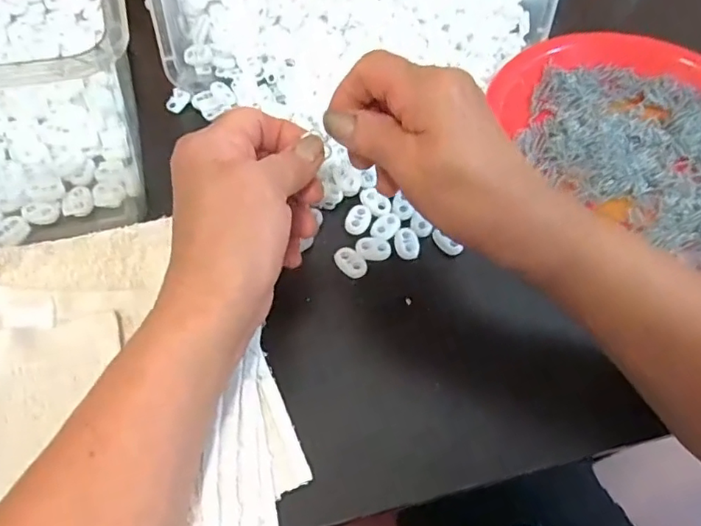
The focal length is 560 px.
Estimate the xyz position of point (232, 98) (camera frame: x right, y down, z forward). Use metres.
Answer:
(-0.087, -0.122, 0.411)

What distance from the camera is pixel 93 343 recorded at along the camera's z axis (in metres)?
0.298

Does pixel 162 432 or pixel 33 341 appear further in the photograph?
pixel 33 341

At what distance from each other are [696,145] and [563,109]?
0.099m

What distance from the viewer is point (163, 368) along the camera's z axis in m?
0.229

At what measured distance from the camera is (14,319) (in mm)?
303

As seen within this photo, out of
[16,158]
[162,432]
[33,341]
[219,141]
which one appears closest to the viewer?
[162,432]

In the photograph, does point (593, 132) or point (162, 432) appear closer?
point (162, 432)

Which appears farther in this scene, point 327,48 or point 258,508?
point 327,48

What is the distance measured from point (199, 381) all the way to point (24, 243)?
0.178m

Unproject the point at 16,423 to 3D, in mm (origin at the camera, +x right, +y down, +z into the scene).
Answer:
(-165, 79, 275)

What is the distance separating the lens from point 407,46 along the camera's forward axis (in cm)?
42.2

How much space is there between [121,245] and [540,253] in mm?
238

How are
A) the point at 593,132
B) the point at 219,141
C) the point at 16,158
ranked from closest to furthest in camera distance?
the point at 219,141
the point at 16,158
the point at 593,132

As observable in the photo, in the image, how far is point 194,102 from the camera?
0.414 metres

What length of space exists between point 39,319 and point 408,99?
0.229m

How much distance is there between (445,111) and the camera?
248mm

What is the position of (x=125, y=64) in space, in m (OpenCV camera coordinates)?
(-0.168, -0.148, 0.416)

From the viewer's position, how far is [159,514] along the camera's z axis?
22.7 cm

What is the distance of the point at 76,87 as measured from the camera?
0.388 metres

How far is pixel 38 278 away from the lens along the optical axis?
0.313m

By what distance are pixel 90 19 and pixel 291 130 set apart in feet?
0.822

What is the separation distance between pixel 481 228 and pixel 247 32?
0.858 feet
